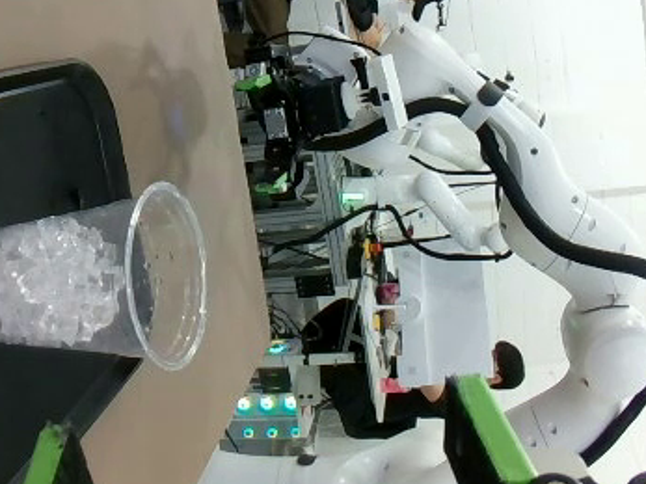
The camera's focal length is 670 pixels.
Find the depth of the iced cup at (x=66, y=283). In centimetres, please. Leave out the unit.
29.4
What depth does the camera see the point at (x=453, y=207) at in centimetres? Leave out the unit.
253.6
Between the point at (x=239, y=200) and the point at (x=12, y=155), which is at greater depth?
point at (x=239, y=200)
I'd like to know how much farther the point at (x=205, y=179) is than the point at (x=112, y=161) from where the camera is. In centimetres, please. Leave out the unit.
23.8
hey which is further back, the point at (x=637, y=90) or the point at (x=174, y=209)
point at (x=637, y=90)
